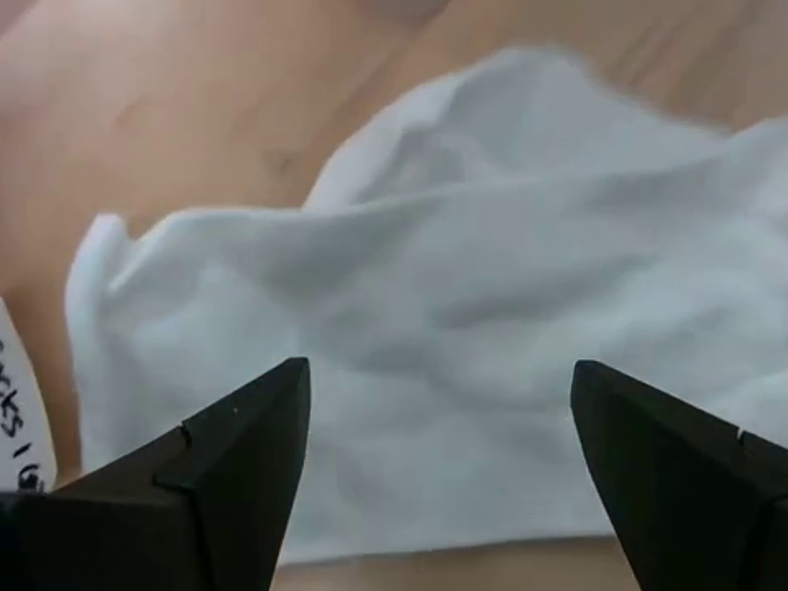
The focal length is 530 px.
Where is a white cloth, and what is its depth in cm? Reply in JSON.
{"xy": [540, 229], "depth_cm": 13.5}
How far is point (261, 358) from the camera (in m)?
0.132
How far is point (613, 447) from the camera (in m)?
0.088
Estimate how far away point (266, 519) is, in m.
0.088
